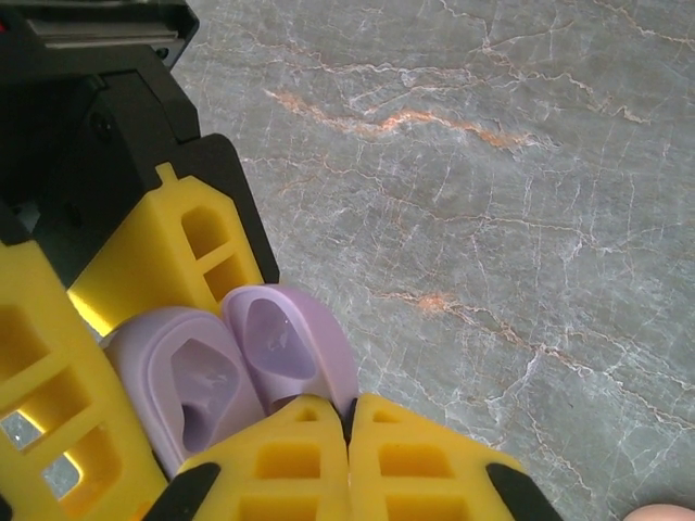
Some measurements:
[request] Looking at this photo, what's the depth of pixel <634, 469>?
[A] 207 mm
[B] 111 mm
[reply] [A]
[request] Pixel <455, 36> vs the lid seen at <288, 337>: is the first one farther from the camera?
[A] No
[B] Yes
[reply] [B]
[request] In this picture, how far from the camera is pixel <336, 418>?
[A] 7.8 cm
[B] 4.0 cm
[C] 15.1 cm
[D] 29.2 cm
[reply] [A]
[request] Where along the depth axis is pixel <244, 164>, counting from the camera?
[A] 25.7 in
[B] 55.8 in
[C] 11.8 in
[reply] [C]
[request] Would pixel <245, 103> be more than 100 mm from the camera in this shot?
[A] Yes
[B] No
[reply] [A]
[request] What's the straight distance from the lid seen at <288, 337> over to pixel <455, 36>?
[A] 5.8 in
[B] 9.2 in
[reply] [B]
